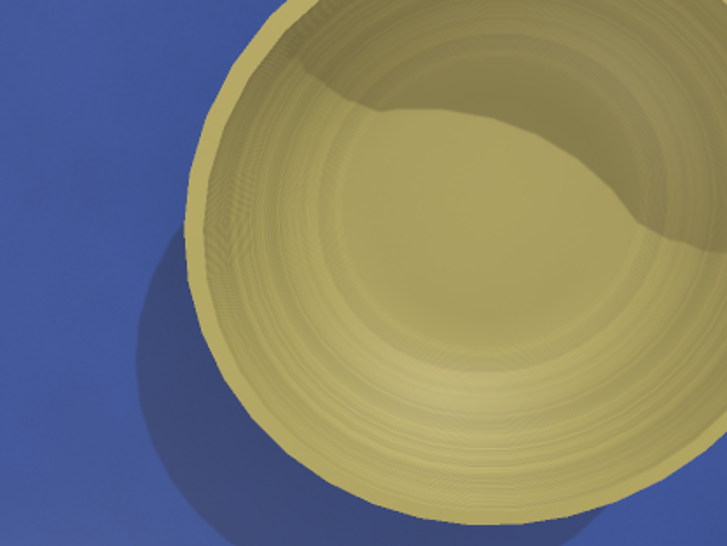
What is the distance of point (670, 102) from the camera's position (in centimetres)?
17.7

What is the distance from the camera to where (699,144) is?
178mm

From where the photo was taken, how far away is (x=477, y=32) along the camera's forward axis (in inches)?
6.91

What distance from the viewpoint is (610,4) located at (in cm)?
16.6

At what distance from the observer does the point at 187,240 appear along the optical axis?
165 mm

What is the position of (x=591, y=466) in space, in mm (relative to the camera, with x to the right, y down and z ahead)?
(42, 36, 186)

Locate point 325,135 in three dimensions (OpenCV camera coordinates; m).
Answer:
(-0.007, -0.024, 0.181)

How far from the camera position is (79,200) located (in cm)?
19.3

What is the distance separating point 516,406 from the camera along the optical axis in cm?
19.5

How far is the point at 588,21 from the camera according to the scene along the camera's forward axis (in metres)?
0.171

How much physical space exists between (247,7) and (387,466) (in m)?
0.085
